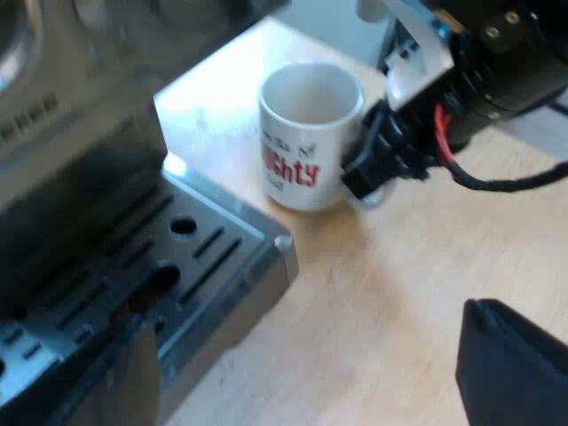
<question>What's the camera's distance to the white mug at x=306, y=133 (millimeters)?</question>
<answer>384 mm</answer>
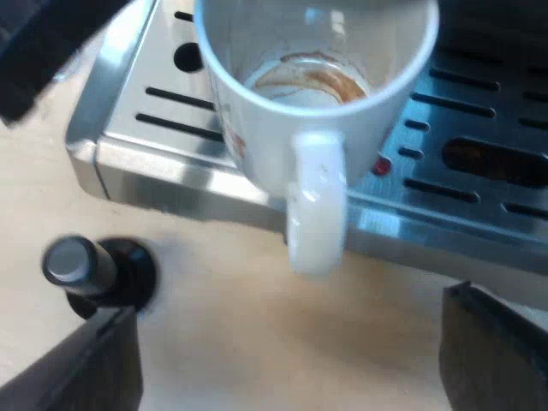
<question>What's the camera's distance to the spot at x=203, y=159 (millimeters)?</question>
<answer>267 mm</answer>
